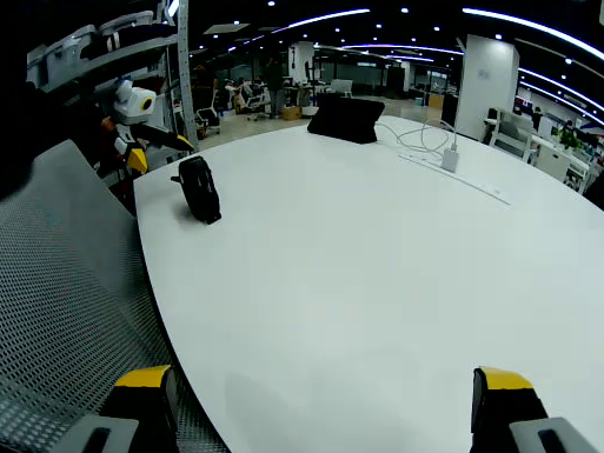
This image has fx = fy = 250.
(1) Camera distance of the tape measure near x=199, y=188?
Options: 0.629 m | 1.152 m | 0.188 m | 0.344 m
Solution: 0.344 m
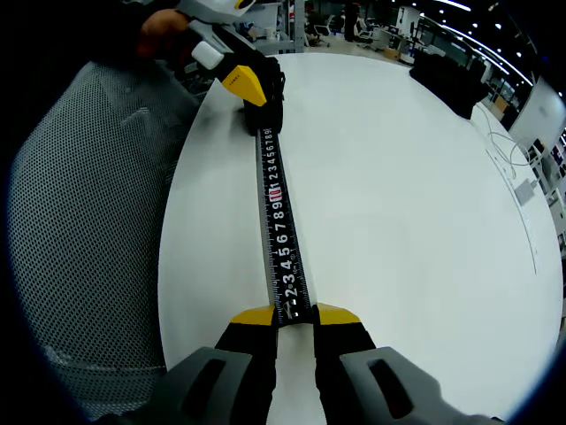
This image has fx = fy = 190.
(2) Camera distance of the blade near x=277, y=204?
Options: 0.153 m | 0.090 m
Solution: 0.153 m
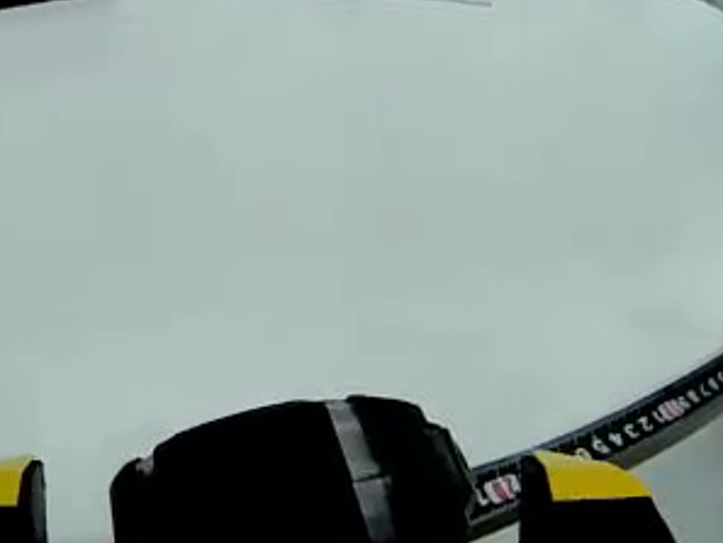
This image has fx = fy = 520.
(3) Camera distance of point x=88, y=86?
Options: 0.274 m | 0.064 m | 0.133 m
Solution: 0.274 m
